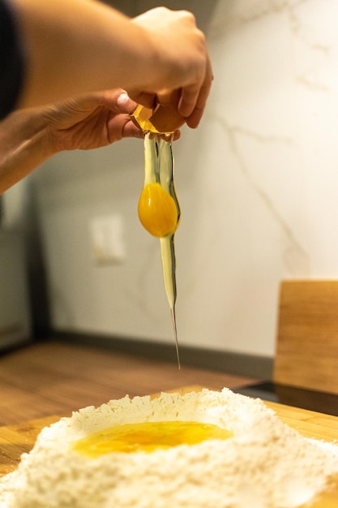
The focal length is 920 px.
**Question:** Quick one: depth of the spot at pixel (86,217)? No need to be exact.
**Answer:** roughly 1.6 metres

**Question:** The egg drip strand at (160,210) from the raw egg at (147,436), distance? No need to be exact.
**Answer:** roughly 0.2 metres

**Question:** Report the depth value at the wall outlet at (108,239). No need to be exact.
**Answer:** roughly 1.5 metres

